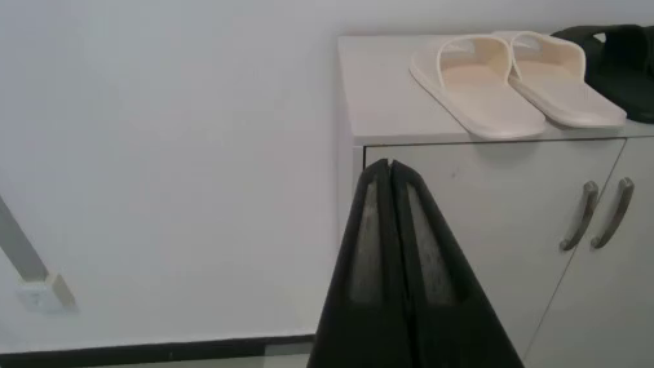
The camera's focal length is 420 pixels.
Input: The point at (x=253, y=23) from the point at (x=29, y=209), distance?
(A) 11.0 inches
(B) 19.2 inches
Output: B
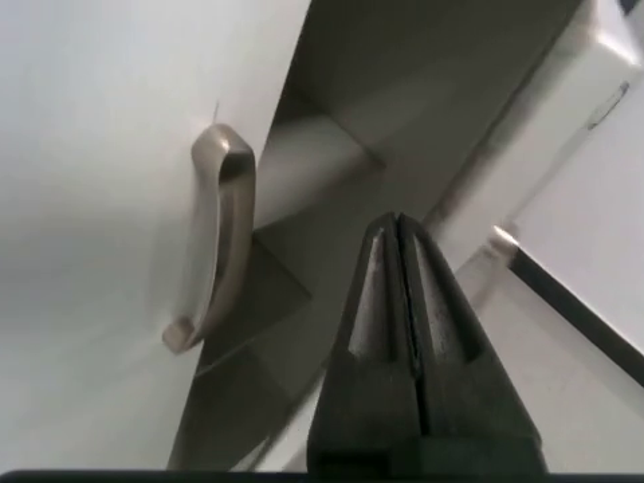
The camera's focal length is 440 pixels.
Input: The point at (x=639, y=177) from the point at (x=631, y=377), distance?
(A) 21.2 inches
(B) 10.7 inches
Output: A
